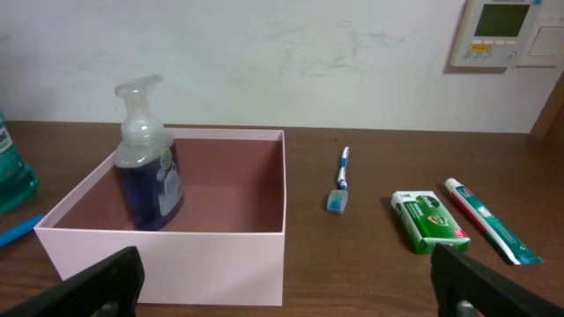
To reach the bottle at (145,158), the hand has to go left.
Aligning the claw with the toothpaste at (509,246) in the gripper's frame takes 26 cm to the right and 15 cm down.
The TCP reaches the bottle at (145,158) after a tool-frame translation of 14 cm to the left, 5 cm down and 20 cm forward.
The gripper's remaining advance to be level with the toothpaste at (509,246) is 18 cm.
